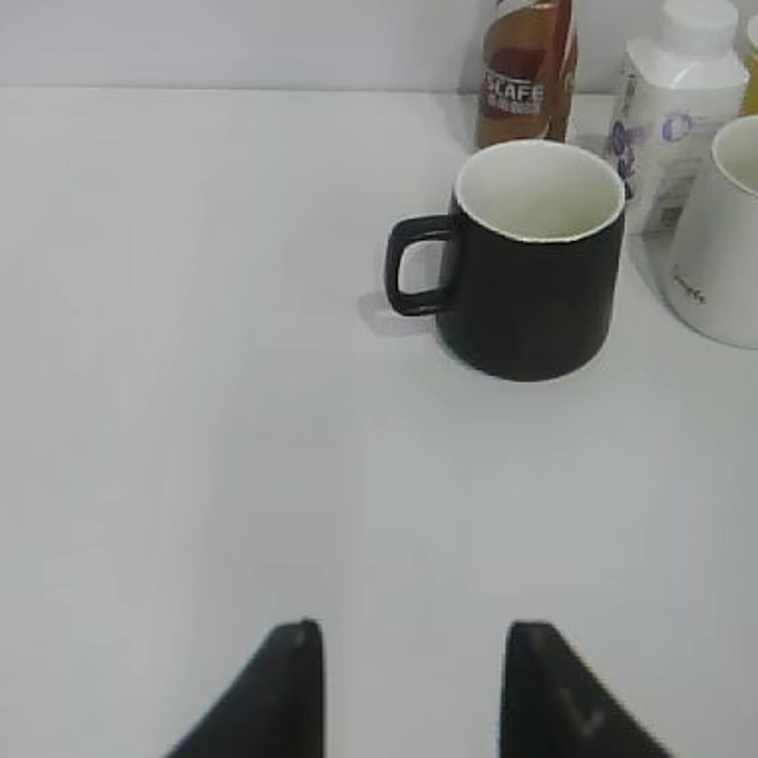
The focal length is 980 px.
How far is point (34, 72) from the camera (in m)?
0.67
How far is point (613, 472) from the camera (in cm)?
44.5
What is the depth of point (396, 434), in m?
0.46
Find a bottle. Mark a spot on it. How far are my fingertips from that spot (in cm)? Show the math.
Where the fingertips would meet: at (407, 689), depth: about 12.0 cm
Bottle: at (532, 38), depth: about 55.1 cm
Ahead = object depth - fingertip depth = 55.1 - 12.0 = 43.1 cm
Right of the fingertips: about 7.8 cm
Down from the fingertips: about -25.2 cm
Distance = sqrt(ahead^2 + right^2 + down^2) = sqrt(43.1^2 + 7.8^2 + (-25.2)^2) = 50.5 cm
